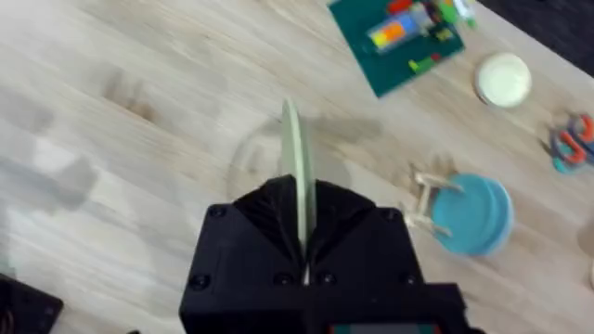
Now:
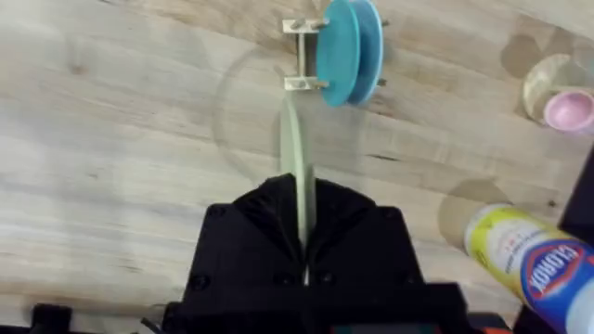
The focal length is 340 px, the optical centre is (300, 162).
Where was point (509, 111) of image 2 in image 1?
[577, 281]
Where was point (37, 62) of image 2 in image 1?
[228, 159]
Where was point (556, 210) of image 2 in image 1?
out of view
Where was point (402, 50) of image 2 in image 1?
hidden
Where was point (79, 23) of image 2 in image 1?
[268, 139]
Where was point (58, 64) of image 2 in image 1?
[242, 164]
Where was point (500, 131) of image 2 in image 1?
[568, 296]
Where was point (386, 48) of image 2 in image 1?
hidden
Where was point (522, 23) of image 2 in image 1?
out of view
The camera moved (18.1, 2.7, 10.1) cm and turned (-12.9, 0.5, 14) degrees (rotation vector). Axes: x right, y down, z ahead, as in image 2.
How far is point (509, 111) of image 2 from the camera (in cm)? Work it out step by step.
Same point in image 1: (577, 281)
Lens distortion: small
Without the rotation = (577, 281) rotated by (12.9, -0.5, -14) degrees = (575, 134)
Shift in x = 575 - 509 = 66 px
Pixels from centre = 575 - 300 = 275 px
Depth = (focal length · move right - pixels from centre · move ahead) / shift = (340 · 18.1 - 275 · 10.1) / 66 = (6154 - 2777.5) / 66 = 3376.5 / 66 = 51.2 cm
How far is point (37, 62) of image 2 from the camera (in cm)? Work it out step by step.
Same point in image 1: (228, 159)
Lens distortion: small
Without the rotation = (228, 159) rotated by (12.9, -0.5, -14) degrees = (215, 100)
Shift in x = 215 - 37 = 178 px
Pixels from centre = 215 - 300 = -85 px
Depth = (focal length · move right - pixels from centre · move ahead) / shift = (340 · 18.1 - (-85) · 10.1) / 178 = (6154 - (-858.5)) / 178 = 7012.5 / 178 = 39.4 cm
